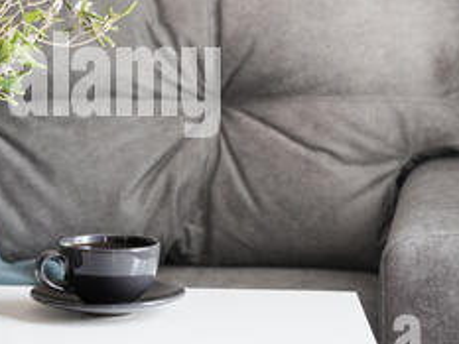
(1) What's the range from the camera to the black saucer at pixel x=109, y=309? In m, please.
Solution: 1.507 metres
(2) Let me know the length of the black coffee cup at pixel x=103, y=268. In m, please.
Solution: 0.118 metres
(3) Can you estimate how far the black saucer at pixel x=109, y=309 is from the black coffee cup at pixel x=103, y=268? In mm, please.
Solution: 42 millimetres
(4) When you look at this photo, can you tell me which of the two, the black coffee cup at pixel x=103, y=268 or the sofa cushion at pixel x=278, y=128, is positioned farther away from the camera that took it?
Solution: The sofa cushion
